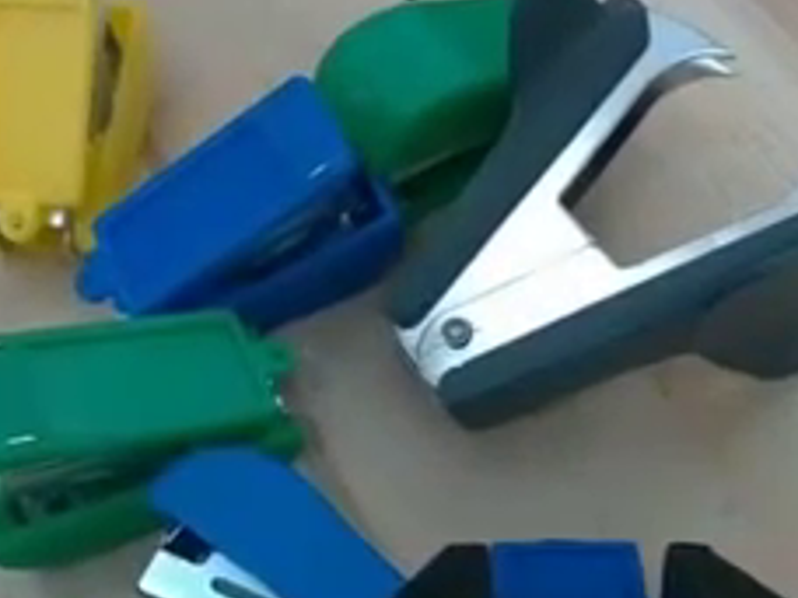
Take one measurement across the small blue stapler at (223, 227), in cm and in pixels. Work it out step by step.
Physical size ≈ 2.4 cm
Edges: (177, 163), (290, 319)
Size in the image = sqrt((290 - 177)^2 + (319 - 163)^2) = 193 px
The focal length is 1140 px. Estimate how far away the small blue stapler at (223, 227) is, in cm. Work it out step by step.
Depth = focal length * physical size / size in the image = 1140 * 2.4 / 193 = 14.2 cm
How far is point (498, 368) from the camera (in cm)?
13.6
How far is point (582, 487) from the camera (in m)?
0.14
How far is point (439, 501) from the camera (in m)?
0.14
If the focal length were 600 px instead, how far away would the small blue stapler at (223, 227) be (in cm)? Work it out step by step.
Depth = focal length * physical size / size in the image = 600 * 2.4 / 193 = 7.5 cm
